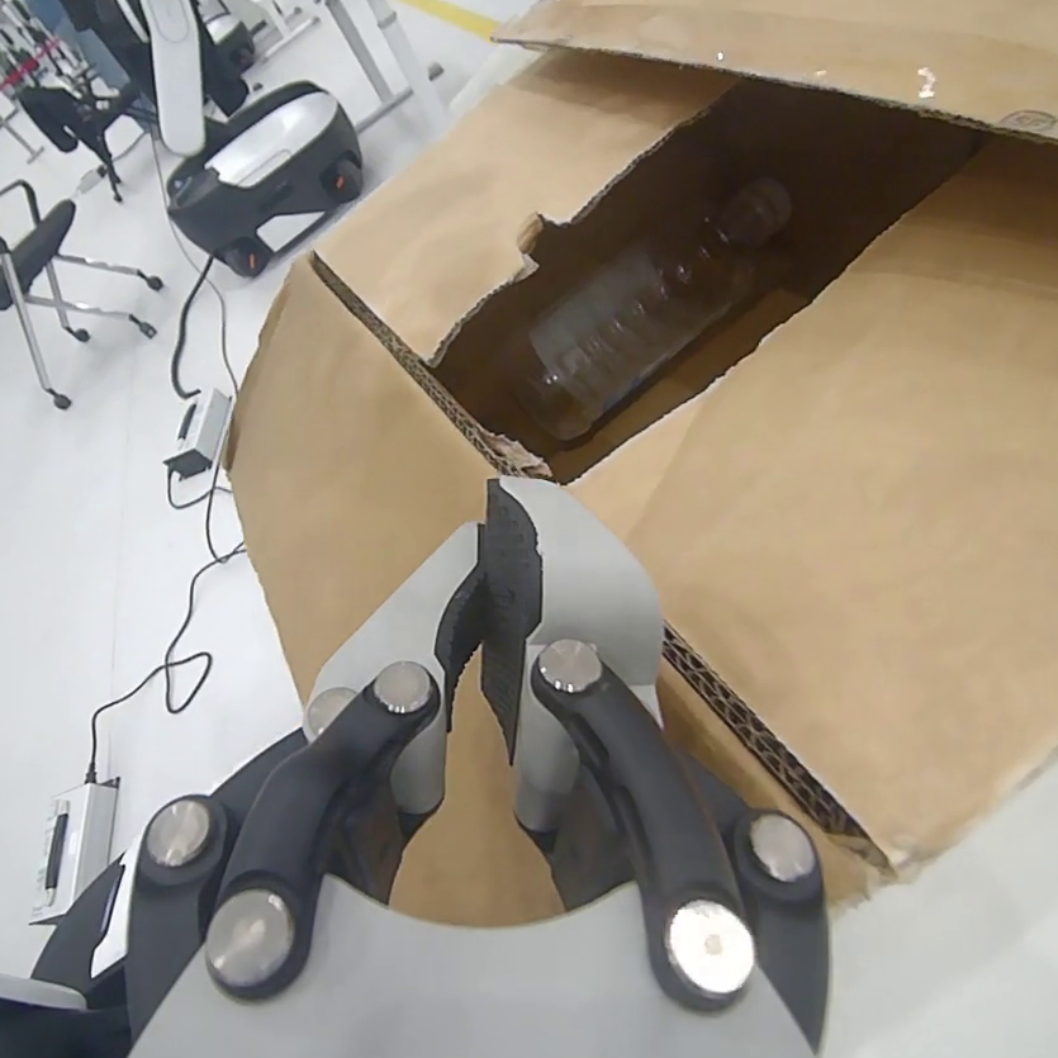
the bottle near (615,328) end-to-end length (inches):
7
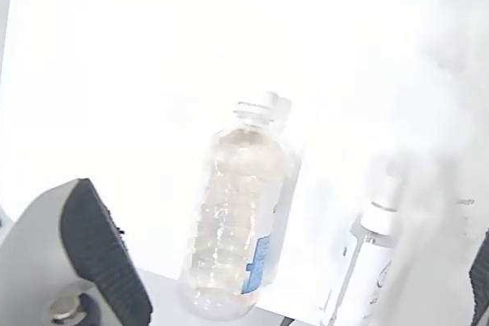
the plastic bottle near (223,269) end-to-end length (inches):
7
